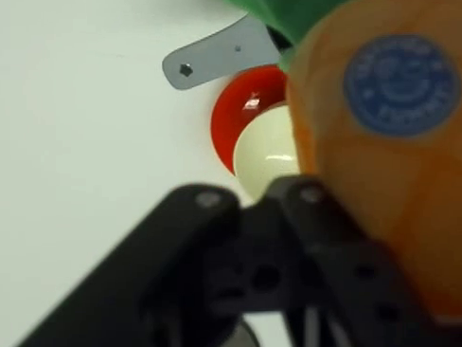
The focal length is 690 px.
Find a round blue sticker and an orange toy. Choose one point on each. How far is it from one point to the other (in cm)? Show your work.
Round blue sticker: at (400, 75), depth ≈ 13.0 cm
Orange toy: at (438, 141), depth ≈ 12.3 cm
Gap across the image ≈ 1.3 cm
Depth gap = 13.0 - 12.3 = 0.7 cm
Total distance = √(gap across the image² + depth gap²) = √(1.3² + 0.7²) = 1.5 cm
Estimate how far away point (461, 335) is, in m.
0.09
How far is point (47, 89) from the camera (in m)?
0.49
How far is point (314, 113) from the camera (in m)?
0.14
